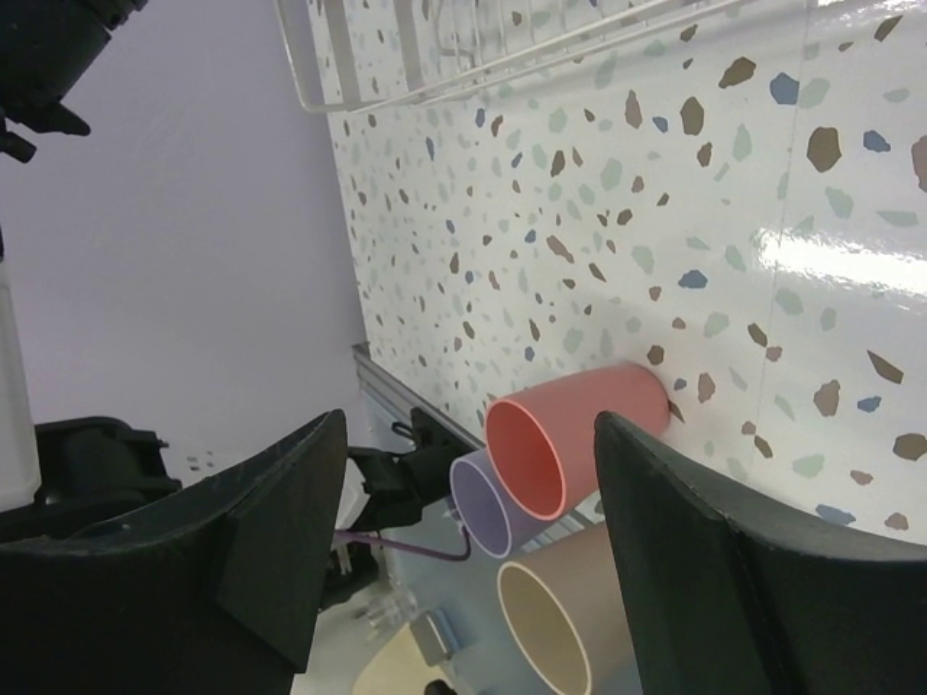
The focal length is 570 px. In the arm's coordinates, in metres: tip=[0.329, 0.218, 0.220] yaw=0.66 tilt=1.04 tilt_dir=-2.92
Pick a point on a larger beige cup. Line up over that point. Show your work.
Larger beige cup: at (558, 592)
Going straight down, the gripper lands at: (867, 272)
Offset right in the image ≈ -0.051 m
Offset up in the image ≈ -0.180 m
Image right, in the arm's axes = (cos(yaw), sin(yaw)) = (cos(0.66), sin(0.66)) = (0.790, 0.613)
Image up, in the arm's axes = (-sin(yaw), cos(yaw)) = (-0.613, 0.790)
Move = offset right × image right + offset up × image up = -0.051 × (0.790, 0.613) + (-0.180) × (-0.613, 0.790) = (0.070, -0.173) m
New position = tip + move = (0.329, 0.218) + (0.070, -0.173) = (0.399, 0.045) m
Distance to move = √(0.070² + (-0.173)²) = 0.187 m
Lined up to begin with (within 0.02 m)? 0.187 ≥ 0.02, so no
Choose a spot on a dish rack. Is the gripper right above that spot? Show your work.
Dish rack: at (461, 47)
Going straight down, the gripper lands at: (867, 272)
Offset right in the image ≈ -0.322 m
Offset up in the image ≈ 0.088 m
Image right, in the arm's axes = (cos(yaw), sin(yaw)) = (cos(0.66), sin(0.66)) = (0.790, 0.613)
Image up, in the arm's axes = (-sin(yaw), cos(yaw)) = (-0.613, 0.790)
Move = offset right × image right + offset up × image up = -0.322 × (0.790, 0.613) + 0.088 × (-0.613, 0.790) = (-0.308, -0.128) m
New position = tip + move = (0.329, 0.218) + (-0.308, -0.128) = (0.021, 0.090) m
Distance to move = √((-0.308)² + (-0.128)²) = 0.334 m
Lined up (within 0.02 m)? 0.334 ≥ 0.02, so no
